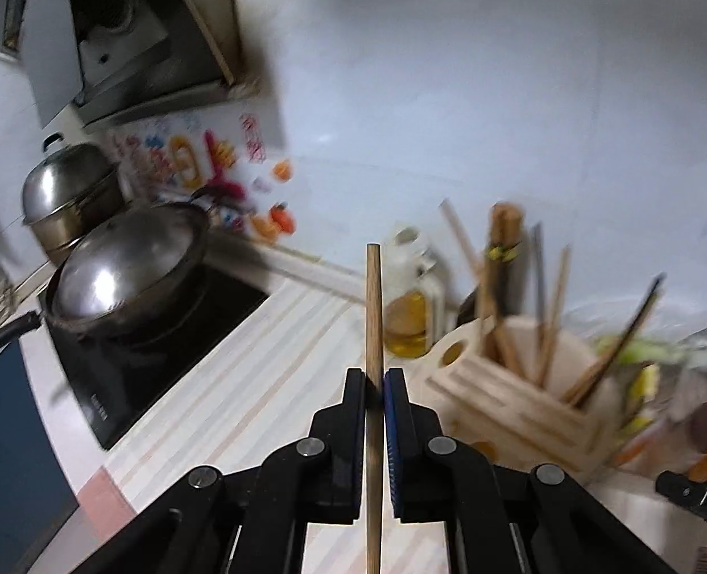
The depth at the wok at (124, 270) is 0.46 m.
From the dark bottle at (500, 264) to the single wooden chopstick at (373, 315) it is 0.24 m.
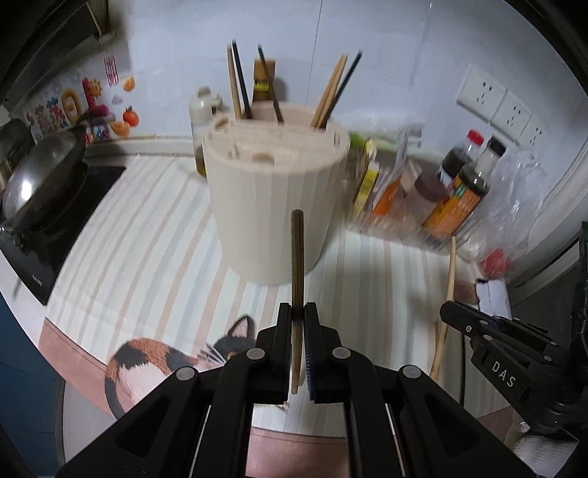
The depth at the dark wooden chopstick at (296, 257) is 0.13 m.
From the cream utensil holder at (275, 209) to the spot at pixel (388, 110) it is 0.31 m.
